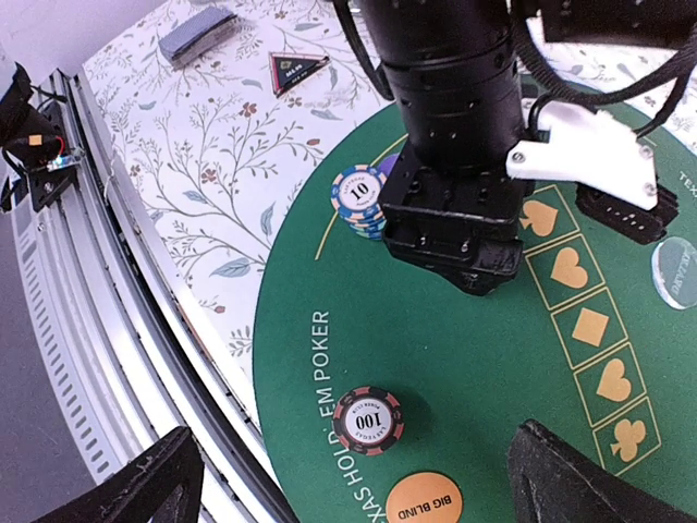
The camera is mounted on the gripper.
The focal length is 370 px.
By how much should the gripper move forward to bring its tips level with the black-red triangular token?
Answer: The approach-axis offset between the TCP and the black-red triangular token is 31.6 cm.
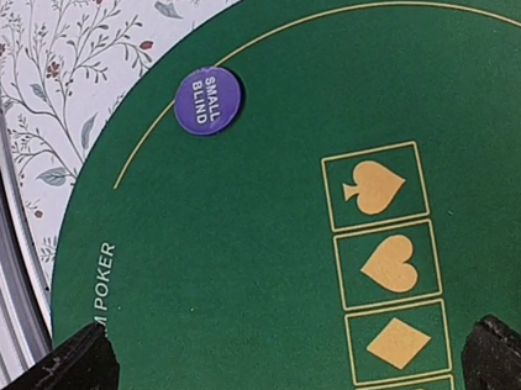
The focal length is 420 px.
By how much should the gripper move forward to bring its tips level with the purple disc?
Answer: The approach-axis offset between the TCP and the purple disc is 18.6 cm.
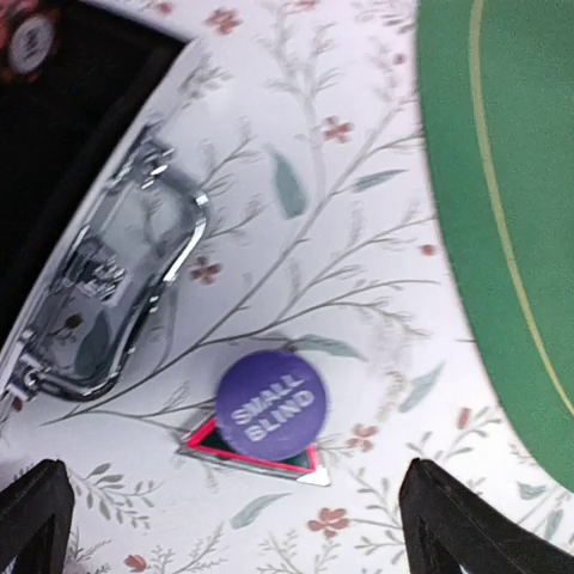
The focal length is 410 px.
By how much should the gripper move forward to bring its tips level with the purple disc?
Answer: The approach-axis offset between the TCP and the purple disc is 5.9 cm.
